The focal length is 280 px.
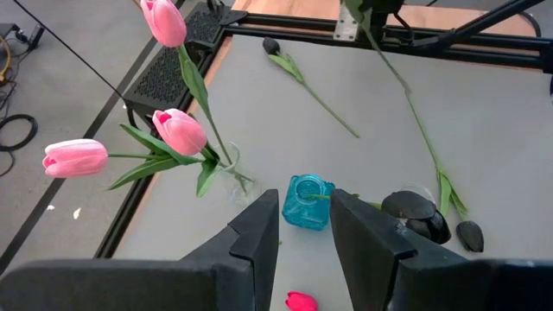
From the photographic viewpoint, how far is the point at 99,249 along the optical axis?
485 millimetres

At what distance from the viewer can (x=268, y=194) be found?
0.100 meters

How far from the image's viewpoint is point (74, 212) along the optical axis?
1.507 m

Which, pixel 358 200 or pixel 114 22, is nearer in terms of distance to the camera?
pixel 358 200

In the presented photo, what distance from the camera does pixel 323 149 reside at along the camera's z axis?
0.543 m

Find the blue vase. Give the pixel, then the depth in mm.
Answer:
[308,203], 369 mm

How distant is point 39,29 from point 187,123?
2.994 metres

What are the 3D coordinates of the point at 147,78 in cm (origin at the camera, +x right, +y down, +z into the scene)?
(-51.3, -31.3, 108.7)

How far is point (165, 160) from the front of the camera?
1.011 feet

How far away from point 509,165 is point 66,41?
114.28 inches

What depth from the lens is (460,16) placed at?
677 millimetres

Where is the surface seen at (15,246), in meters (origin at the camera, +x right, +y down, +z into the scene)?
(-1.377, 0.462, 1.454)

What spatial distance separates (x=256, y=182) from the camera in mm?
524

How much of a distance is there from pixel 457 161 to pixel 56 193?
6.317ft

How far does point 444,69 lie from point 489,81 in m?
0.088

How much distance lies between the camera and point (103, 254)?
48.3cm

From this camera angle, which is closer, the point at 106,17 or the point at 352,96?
the point at 352,96

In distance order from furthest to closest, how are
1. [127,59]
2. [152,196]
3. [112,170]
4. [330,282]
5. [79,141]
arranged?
[127,59] → [112,170] → [152,196] → [330,282] → [79,141]
